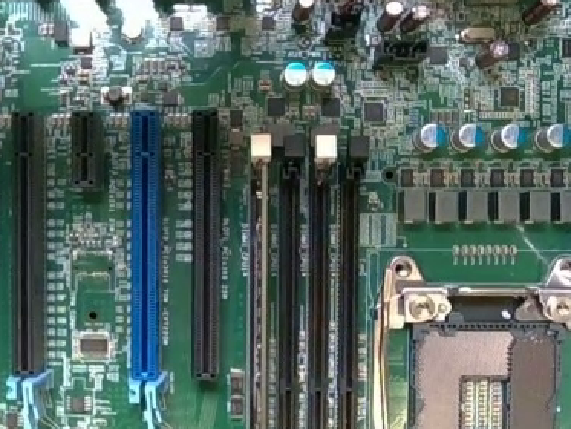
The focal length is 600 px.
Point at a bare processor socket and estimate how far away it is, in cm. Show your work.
Location: (481, 392)
Edge pixels: (412, 405), (555, 409)
Apparent span = √((555 - 412)² + (409 - 405)²) = 143 px
True span ≈ 4.9 cm
Depth = focal length · true span / apparent span = 600 · 4.9 / 143 = 20.6 cm
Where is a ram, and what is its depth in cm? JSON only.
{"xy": [262, 331], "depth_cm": 20.5}
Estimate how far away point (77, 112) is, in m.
0.201
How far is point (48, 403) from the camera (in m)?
0.214
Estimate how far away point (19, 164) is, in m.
0.204
